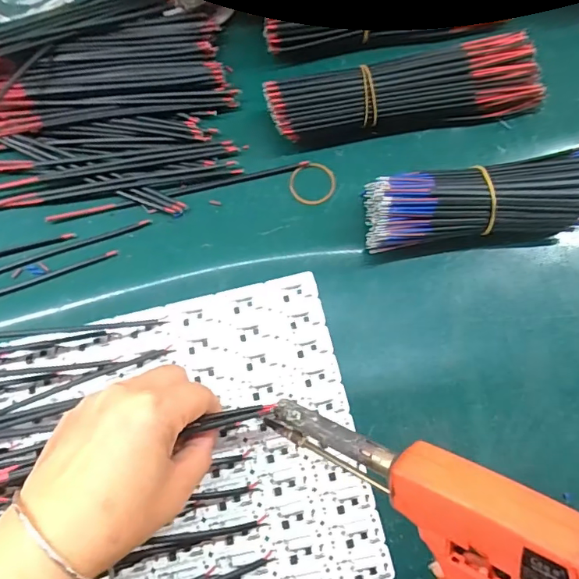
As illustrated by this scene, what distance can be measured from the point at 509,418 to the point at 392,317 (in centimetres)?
9.9

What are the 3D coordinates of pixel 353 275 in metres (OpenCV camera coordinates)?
(0.045, -0.010, 0.336)

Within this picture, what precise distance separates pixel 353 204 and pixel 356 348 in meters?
0.10

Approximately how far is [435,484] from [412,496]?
1.5 centimetres

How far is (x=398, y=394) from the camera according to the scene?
31.6 centimetres

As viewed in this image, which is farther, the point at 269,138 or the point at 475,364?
the point at 269,138

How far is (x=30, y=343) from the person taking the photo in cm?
32.1

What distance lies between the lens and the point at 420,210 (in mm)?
307

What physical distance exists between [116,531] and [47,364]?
0.484ft

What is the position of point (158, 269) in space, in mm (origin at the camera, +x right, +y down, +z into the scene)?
(-92, -14, 336)

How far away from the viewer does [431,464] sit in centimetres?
21.4

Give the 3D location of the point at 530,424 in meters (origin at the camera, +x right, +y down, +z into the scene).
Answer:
(0.157, 0.088, 0.312)

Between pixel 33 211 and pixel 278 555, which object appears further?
pixel 33 211

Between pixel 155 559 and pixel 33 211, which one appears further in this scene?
pixel 33 211

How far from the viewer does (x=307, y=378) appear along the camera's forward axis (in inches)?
12.42

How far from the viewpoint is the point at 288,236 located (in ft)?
1.13

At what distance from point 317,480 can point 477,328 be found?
0.15 metres

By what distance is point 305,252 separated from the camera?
1.116 ft

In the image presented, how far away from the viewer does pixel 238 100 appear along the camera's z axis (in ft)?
1.19

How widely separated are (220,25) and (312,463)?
33.6cm

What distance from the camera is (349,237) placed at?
342 millimetres
